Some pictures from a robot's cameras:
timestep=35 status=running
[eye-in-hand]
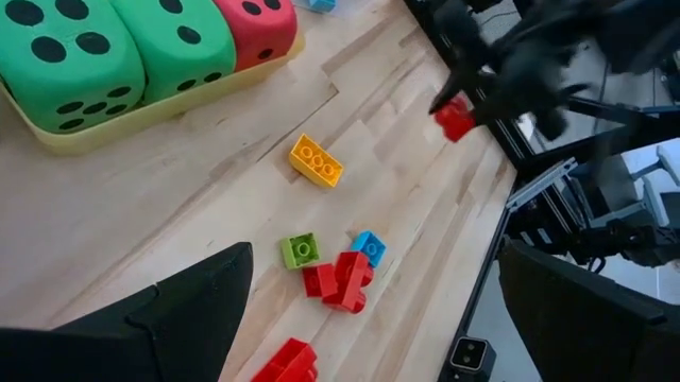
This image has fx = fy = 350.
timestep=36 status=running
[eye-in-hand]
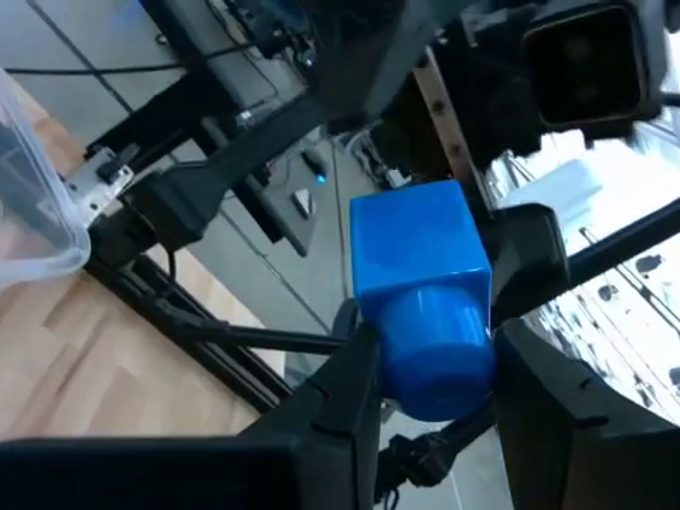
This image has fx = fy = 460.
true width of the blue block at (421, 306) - 3.0 cm.
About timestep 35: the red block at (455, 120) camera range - 38.8 cm.
